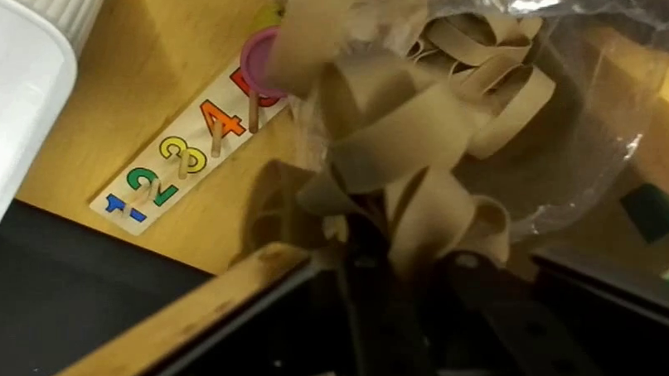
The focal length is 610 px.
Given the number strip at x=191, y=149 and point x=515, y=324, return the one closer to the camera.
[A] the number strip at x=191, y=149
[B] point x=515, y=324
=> B
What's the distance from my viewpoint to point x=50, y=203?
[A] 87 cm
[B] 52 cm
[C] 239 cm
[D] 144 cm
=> B
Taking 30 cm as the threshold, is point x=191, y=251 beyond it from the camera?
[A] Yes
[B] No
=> A
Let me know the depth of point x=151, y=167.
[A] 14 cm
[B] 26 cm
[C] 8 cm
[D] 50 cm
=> D
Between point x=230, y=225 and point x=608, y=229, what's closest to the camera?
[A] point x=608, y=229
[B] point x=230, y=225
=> A
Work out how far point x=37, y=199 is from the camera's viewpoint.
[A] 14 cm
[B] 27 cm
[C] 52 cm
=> C
